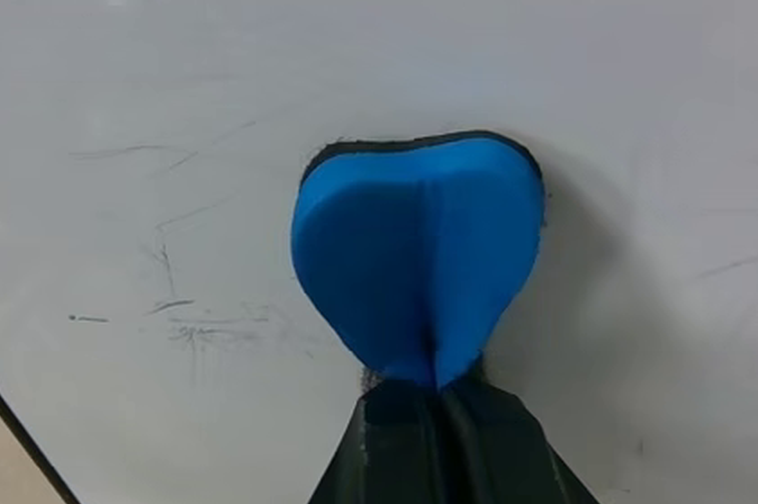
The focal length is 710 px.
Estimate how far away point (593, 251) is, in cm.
9.3
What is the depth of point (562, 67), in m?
0.08
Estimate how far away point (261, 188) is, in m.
0.10
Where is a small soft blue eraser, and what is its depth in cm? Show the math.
Pixel: (416, 260)
Opposite edges: (289, 243), (531, 267)
Size in pixels = √((531 - 289)² + (267 - 243)²) = 243 px
Real size ≈ 2.7 cm
Distance = focal length · real size / size in pixels = 710 · 2.7 / 243 = 7.9 cm
